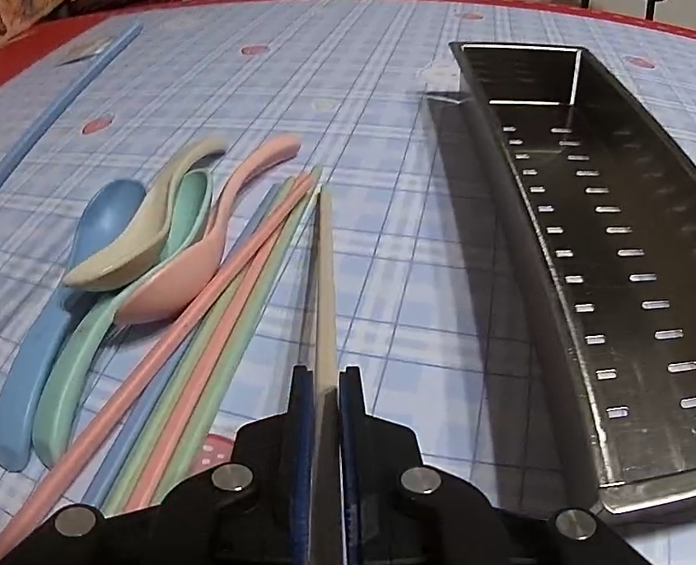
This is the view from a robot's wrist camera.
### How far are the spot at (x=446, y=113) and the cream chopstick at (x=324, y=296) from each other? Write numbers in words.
Seven inches

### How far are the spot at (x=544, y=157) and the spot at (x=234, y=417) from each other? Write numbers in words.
Eight inches

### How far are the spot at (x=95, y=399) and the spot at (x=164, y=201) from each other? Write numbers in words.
Four inches

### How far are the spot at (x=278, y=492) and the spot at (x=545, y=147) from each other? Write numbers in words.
Ten inches

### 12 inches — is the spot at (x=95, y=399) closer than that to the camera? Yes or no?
Yes

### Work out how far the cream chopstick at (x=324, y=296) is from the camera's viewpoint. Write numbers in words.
Seven inches

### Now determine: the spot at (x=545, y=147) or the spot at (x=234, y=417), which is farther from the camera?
The spot at (x=545, y=147)

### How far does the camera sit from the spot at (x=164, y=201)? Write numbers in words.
Nine inches

